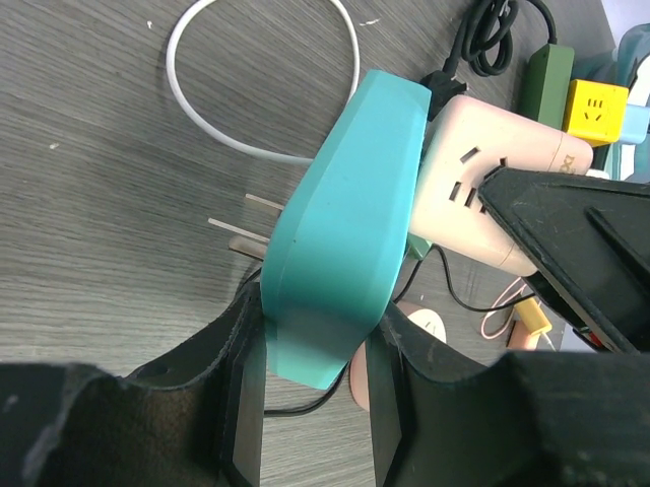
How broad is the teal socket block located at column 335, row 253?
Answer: 3.0 cm
